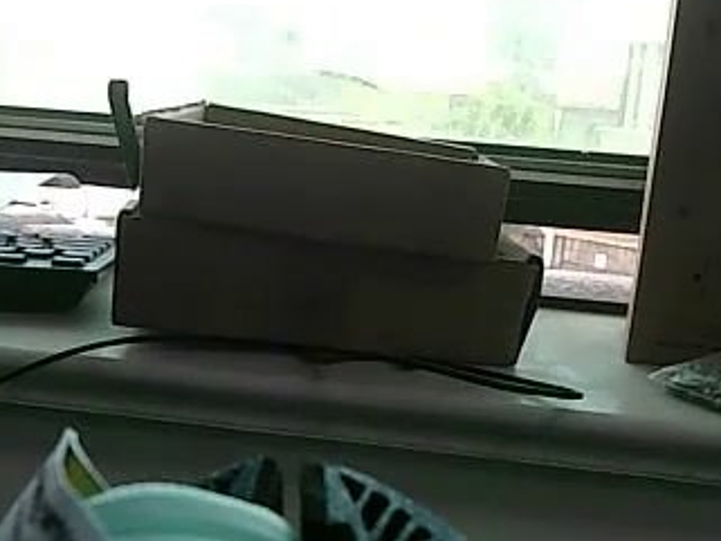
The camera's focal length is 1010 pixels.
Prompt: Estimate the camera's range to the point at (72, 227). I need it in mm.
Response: Looks like 559 millimetres.

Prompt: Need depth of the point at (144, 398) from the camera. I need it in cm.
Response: The camera is 43.8 centimetres from the point at (144, 398).

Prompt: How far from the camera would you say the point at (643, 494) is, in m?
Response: Looks like 0.448 metres.

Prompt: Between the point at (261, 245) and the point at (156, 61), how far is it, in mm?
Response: 449 millimetres

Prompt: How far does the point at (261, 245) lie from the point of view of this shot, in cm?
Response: Its depth is about 43.4 centimetres.

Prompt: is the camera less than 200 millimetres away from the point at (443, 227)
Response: Nope.

